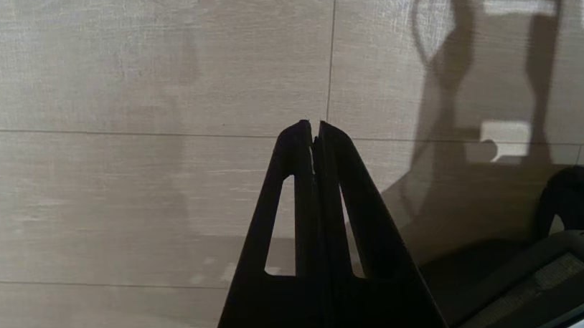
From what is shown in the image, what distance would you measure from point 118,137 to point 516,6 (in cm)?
43.4

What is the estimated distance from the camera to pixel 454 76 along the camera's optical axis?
49.1cm

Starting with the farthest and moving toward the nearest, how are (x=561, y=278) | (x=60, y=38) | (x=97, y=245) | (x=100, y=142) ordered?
(x=97, y=245) → (x=100, y=142) → (x=60, y=38) → (x=561, y=278)

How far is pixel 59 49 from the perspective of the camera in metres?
0.467

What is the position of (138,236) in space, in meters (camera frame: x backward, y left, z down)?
(-0.545, 0.182, 0.085)

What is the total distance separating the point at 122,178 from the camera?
0.519 m

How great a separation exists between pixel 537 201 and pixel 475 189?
2.96 inches

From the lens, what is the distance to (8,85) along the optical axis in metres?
0.478

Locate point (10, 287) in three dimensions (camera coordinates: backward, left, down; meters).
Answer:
(-0.564, 0.351, 0.154)

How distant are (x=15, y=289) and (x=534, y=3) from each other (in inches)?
26.48

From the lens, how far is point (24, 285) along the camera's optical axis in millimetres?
563

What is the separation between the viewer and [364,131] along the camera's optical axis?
1.669 ft

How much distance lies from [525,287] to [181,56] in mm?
371

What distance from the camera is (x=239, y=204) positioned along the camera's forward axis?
53.5 cm

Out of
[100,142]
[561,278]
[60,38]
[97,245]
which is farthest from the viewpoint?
[97,245]

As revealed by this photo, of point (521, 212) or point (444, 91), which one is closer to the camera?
point (444, 91)

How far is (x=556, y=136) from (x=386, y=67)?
0.206 metres

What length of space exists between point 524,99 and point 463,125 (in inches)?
2.66

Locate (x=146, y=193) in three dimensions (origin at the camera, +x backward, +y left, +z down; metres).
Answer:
(-0.526, 0.167, 0.033)

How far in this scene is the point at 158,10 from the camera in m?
0.457

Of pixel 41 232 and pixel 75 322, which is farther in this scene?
pixel 75 322

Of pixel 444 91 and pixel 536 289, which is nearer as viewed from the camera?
pixel 536 289

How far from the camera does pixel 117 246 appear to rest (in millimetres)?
548
